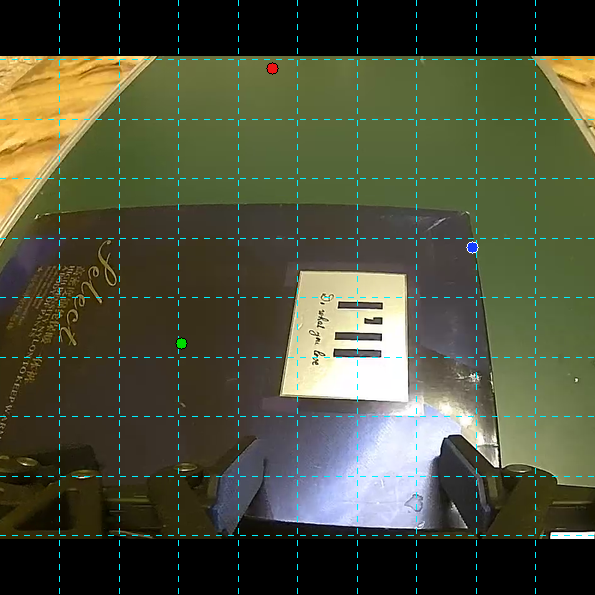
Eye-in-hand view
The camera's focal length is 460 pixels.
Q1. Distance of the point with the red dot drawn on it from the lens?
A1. 52.9 centimetres

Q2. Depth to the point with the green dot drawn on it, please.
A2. 19.6 centimetres

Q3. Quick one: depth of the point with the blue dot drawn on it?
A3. 21.9 centimetres

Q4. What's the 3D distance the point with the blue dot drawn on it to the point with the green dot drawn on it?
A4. 14.6 centimetres

